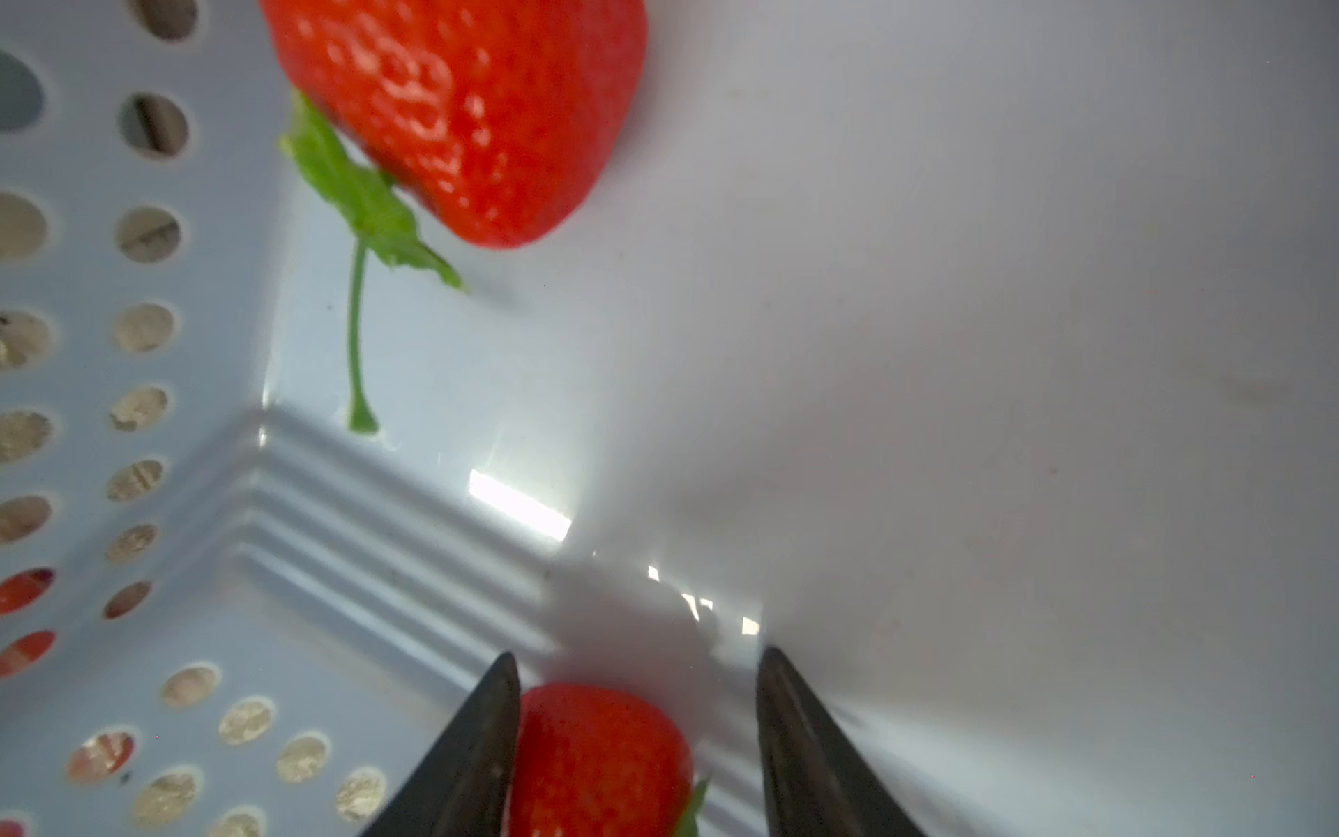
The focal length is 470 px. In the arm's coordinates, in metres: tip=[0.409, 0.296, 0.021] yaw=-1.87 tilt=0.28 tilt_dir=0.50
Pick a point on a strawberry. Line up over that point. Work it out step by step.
Strawberry: at (598, 755)
Going straight down, the gripper lands at: (652, 655)
Gap right in the image ≈ -0.007 m
Gap up in the image ≈ -0.007 m
Image right, in the arm's axes = (cos(yaw), sin(yaw)) = (cos(-1.87), sin(-1.87)) = (-0.295, -0.956)
Image up, in the arm's axes = (-sin(yaw), cos(yaw)) = (0.956, -0.295)
Move = gap right × image right + gap up × image up = -0.007 × (-0.295, -0.956) + (-0.007) × (0.956, -0.295) = (-0.005, 0.009) m
Target = tip + move = (0.409, 0.296) + (-0.005, 0.009) = (0.404, 0.305) m
Length of the move = √((-0.005)² + 0.009²) = 0.010 m
Lined up before the move (within 0.02 m)? 0.010 < 0.02, so yes
